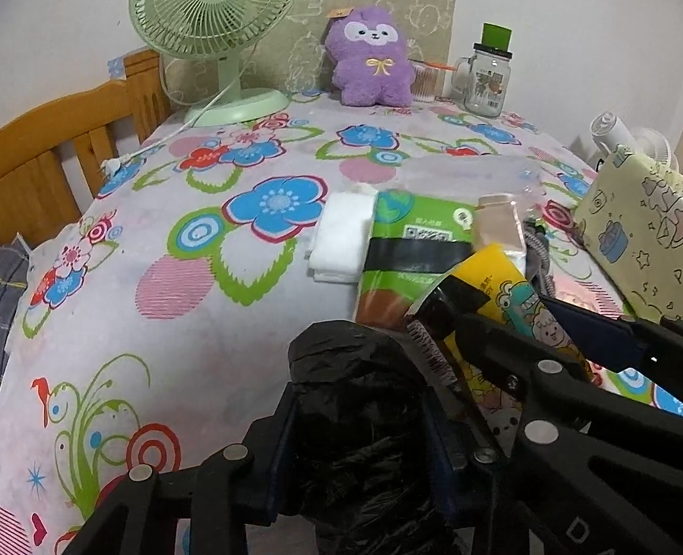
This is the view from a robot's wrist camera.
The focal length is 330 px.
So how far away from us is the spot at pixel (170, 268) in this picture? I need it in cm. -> The spot at pixel (170, 268) lies at roughly 19.8 centimeters from the camera.
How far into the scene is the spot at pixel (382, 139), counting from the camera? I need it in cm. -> The spot at pixel (382, 139) sits 36.2 centimeters from the camera.
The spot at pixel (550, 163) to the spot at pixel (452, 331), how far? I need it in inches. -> Going straight from the spot at pixel (550, 163) to the spot at pixel (452, 331) covers 15.9 inches.
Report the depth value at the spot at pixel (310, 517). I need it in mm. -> From where the picture was taken, the spot at pixel (310, 517) is about 86 millimeters away.
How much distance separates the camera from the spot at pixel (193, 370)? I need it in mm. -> Measured from the camera, the spot at pixel (193, 370) is 146 millimeters away.
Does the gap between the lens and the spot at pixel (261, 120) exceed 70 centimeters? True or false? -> false
